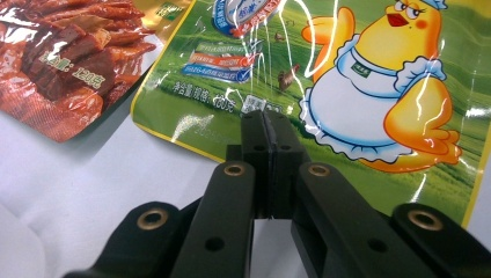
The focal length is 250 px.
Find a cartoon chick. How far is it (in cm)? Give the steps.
Location: (375, 104)
Edges: (305, 96), (441, 82)
Size in pixels = sqrt((441 - 305)**2 + (96 - 82)**2) = 137 px
Actual size ~ 5.4 cm
Distance = focal length * actual size / size in pixels = 250 * 5.4 / 137 = 9.9 cm
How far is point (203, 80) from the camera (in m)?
0.115
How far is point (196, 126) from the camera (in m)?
0.113
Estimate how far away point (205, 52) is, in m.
0.121
